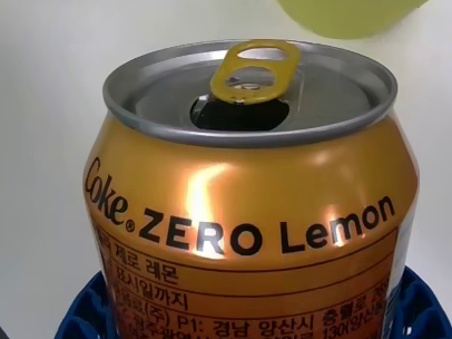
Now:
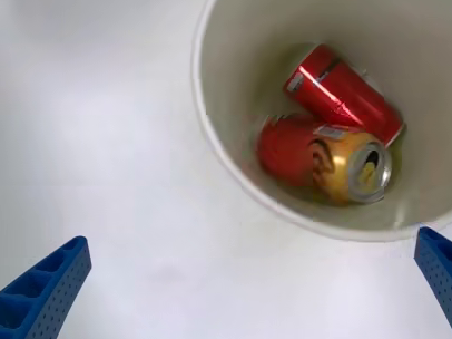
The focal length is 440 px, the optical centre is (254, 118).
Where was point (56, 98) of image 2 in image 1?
[59, 19]
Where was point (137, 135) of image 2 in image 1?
[156, 31]
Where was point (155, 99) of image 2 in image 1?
out of view
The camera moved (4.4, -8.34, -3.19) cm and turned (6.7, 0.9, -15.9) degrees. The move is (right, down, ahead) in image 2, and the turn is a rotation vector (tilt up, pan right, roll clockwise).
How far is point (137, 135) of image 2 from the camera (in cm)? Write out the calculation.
Match in image 1: (156, 31)
Lens distortion: small
Without the rotation = (156, 31) rotated by (-6.7, -0.9, 15.9) degrees = (171, 59)
Parallax in y = 59 − 135 = -76 px
Pixels from centre = 59 − 118 = -59 px
Depth = (focal length × move down − pixels from centre × move ahead) ÷ parallax = (440 × (-8.34) − (-59) × (-3.19)) ÷ (-76) = (-3669.6 − 188.21) ÷ (-76) = -3857.81 ÷ (-76) = 50.8 cm
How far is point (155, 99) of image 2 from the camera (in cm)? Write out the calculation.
Match in image 1: out of view, so can't triangulate
Depth by eye ≈ 50.9 cm
